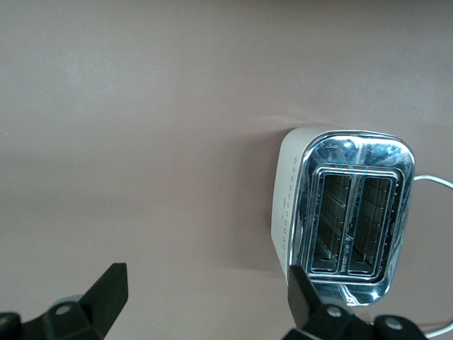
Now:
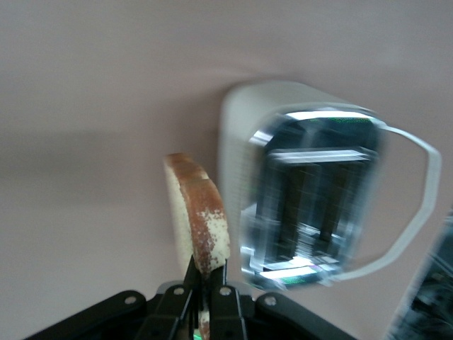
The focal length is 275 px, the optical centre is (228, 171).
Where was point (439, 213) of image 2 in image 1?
out of view
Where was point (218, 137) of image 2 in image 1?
[273, 167]
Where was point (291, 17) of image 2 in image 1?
[340, 80]
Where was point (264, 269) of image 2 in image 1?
hidden
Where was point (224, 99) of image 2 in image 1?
[281, 137]
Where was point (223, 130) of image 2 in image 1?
[277, 162]
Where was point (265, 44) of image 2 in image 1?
[318, 98]
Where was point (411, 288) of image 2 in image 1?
out of view
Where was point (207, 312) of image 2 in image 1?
moved
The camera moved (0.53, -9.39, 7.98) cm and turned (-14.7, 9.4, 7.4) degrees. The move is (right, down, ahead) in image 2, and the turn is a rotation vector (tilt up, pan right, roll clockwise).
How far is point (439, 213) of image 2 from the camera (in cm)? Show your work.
Match in image 1: out of view, so can't triangulate
Depth ≈ 62.8 cm
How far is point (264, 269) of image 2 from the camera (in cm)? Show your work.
Match in image 1: hidden, so can't triangulate
Depth ≈ 33.9 cm
